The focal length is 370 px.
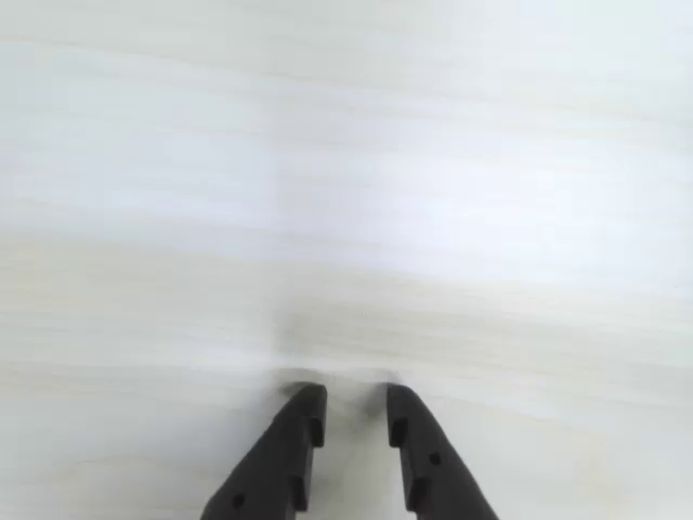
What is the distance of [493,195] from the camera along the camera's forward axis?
120 millimetres

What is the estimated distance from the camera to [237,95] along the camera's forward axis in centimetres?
11.8

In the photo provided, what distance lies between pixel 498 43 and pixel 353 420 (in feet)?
0.42

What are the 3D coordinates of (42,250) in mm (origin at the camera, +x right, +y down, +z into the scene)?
(-86, -11, 119)

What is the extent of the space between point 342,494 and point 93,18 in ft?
0.56

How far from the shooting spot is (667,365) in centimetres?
12.2

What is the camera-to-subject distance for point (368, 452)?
12.2cm

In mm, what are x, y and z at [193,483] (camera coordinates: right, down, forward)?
(-40, 64, 121)

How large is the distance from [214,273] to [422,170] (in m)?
0.07

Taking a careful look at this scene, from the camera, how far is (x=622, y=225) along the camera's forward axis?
0.12m

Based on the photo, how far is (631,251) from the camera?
12.1 cm

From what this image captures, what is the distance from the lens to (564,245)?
0.12m

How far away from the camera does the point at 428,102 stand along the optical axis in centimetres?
11.9

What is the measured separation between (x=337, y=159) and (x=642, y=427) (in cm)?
13.2

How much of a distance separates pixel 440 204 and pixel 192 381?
0.10 metres

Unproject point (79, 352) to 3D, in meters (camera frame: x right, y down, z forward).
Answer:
(-0.075, 0.022, 0.120)

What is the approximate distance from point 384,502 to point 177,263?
0.335ft

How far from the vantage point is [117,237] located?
4.67 inches
